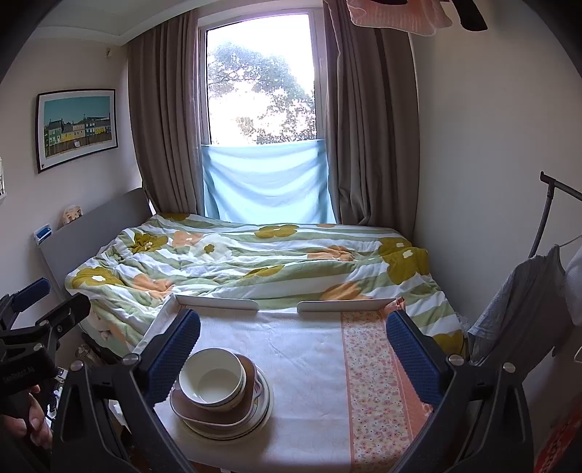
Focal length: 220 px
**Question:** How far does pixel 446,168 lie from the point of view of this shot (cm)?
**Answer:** That's 92.8 cm.

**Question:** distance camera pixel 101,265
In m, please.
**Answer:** Close to 0.917 m.

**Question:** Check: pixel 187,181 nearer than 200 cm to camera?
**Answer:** Yes.

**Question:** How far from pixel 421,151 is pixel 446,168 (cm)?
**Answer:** Roughly 34.0 cm.

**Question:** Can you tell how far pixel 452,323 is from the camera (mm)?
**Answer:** Depth: 613 mm.

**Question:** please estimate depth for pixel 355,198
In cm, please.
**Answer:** It's 146.1 cm away.

